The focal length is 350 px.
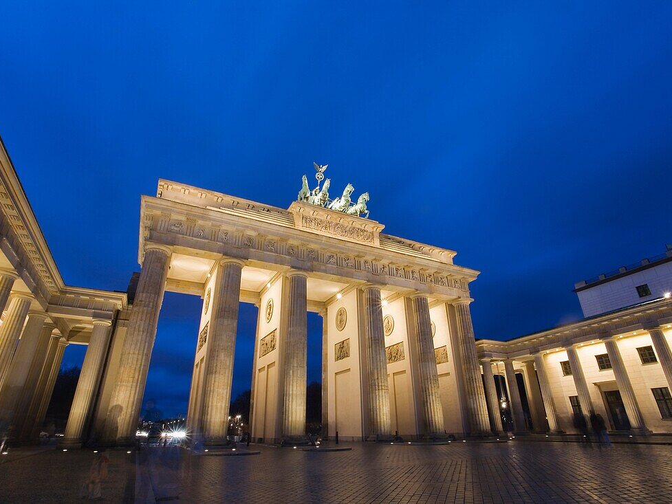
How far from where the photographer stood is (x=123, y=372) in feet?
56.0

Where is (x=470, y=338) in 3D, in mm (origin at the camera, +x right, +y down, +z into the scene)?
(10685, 6913, 28104)

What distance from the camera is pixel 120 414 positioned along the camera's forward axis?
52.9ft

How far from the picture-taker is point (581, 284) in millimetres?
47025

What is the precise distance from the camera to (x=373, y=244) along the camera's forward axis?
27861mm

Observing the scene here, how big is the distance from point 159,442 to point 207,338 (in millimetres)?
9019

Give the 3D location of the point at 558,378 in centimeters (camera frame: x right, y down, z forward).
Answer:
(2291, 1306, 3628)

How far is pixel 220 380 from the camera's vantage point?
18846 millimetres

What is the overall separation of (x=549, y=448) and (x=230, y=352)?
15.8 meters

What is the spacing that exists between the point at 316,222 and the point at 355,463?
17.7 m

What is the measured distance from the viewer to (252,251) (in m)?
22.7

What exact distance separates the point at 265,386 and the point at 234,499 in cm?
1967

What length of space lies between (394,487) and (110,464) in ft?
29.7

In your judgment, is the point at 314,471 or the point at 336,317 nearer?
the point at 314,471

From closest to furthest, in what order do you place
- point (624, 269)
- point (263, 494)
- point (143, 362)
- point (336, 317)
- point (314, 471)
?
point (263, 494)
point (314, 471)
point (143, 362)
point (336, 317)
point (624, 269)

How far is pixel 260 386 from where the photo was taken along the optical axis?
2554cm

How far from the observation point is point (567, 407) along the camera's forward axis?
116 ft

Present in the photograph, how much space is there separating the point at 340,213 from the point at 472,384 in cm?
1628

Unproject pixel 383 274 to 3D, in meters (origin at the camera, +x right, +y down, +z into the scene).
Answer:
(3.64, 1.69, 27.10)

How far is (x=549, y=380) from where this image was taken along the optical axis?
36.1 meters

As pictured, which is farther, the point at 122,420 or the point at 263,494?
the point at 122,420

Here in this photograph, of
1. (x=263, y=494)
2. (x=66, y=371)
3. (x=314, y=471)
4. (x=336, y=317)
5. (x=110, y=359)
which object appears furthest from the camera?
(x=66, y=371)

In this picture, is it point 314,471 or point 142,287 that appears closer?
point 314,471
